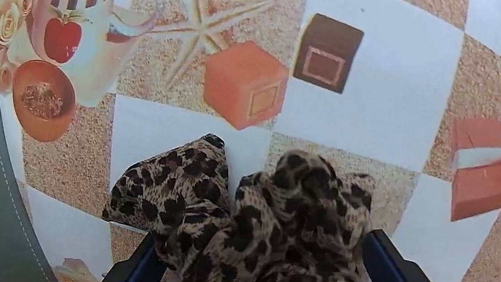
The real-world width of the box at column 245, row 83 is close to 3.3 cm.
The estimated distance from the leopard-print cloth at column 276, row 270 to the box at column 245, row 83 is 6.4 cm.
